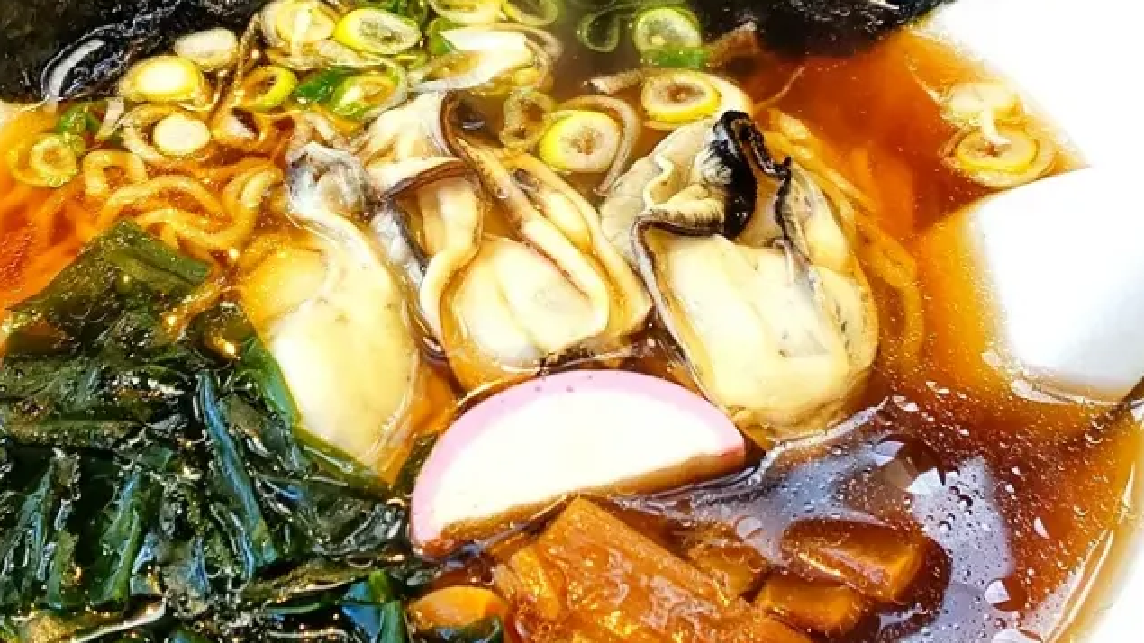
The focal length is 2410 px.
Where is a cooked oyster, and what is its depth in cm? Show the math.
Pixel: (335, 314)
Opposite edges: (299, 148), (372, 469)
Size in pixels = √((372 − 299)² + (469 − 148)²) = 329 px
Real size ≈ 4.7 cm
Distance = focal length × real size / size in pixels = 2410 × 4.7 / 329 = 34.4 cm
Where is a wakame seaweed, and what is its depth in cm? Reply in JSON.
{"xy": [182, 557], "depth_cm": 33.3}
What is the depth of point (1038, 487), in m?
0.351
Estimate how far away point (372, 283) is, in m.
0.345
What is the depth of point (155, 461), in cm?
34.1
